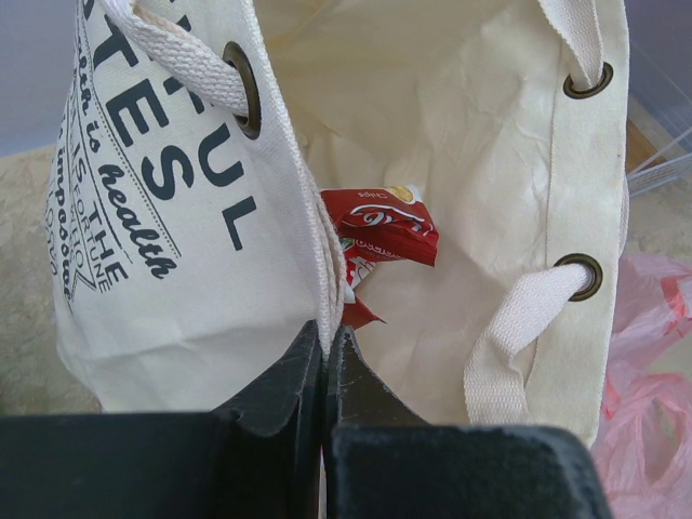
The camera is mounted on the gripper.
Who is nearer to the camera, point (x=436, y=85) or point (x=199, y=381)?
Point (x=199, y=381) is closer to the camera.

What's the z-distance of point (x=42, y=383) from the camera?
37.2 cm, roughly.

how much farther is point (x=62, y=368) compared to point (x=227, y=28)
Point (x=62, y=368) is 26.1 cm farther back.

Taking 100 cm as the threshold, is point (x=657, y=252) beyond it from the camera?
No.

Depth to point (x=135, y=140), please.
Maybe 16.7 cm.

